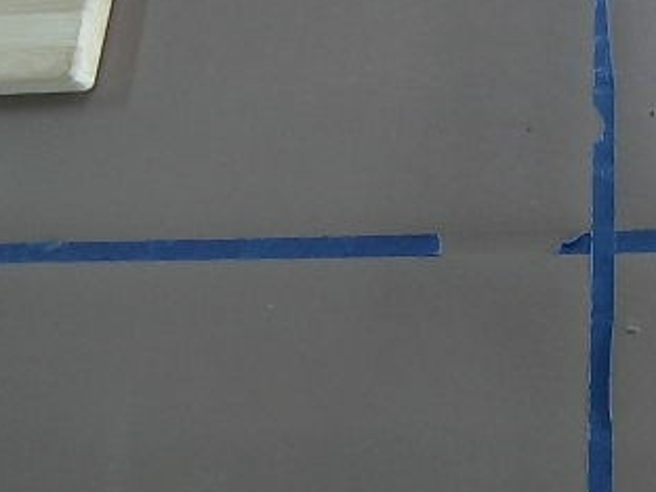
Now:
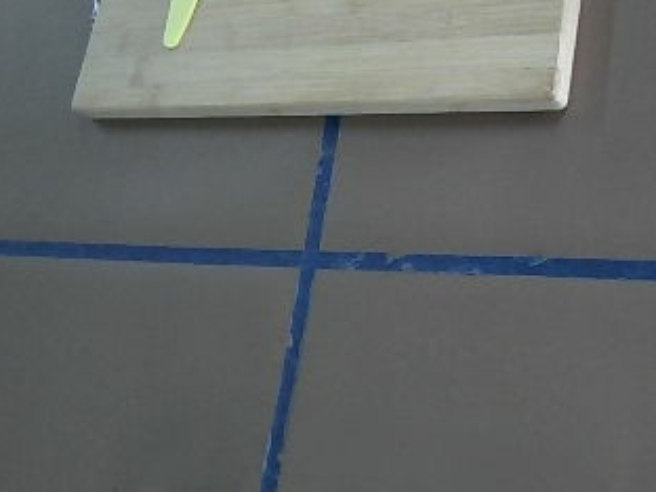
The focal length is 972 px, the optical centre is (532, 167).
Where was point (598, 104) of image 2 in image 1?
[125, 85]
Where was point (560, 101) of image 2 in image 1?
[82, 82]
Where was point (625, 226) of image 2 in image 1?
[140, 206]
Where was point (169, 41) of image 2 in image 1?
out of view
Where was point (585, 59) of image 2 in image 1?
[116, 39]
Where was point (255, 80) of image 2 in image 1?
out of view
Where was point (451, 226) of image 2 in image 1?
out of view
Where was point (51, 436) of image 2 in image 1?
out of view
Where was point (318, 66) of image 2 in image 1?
out of view
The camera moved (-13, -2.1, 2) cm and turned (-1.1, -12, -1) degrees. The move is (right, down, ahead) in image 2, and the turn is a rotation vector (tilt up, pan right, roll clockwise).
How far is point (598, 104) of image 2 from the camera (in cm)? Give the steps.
In image 1: (125, 85)
Lens distortion: small
With the camera's turn undone = (125, 85) rotated by (1.1, 12, 1) degrees = (349, 67)
Shift in x = 349 − 598 = -249 px
Pixels from centre = 349 − 532 = -183 px
Depth = (focal length × move right − pixels from centre × move ahead) / shift = (972 × (-13) − (-183) × 2) / (-249) = (-12636 − (-366)) / (-249) = -12270 / (-249) = 49.3 cm
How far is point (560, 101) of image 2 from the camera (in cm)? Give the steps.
In image 1: (82, 82)
Lens distortion: small
With the camera's turn undone = (82, 82) rotated by (1.1, 12, 1) degrees = (311, 64)
Shift in x = 311 − 560 = -249 px
Pixels from centre = 311 − 532 = -221 px
Depth = (focal length × move right − pixels from centre × move ahead) / shift = (972 × (-13) − (-221) × 2) / (-249) = (-12636 − (-442)) / (-249) = -12194 / (-249) = 49.0 cm
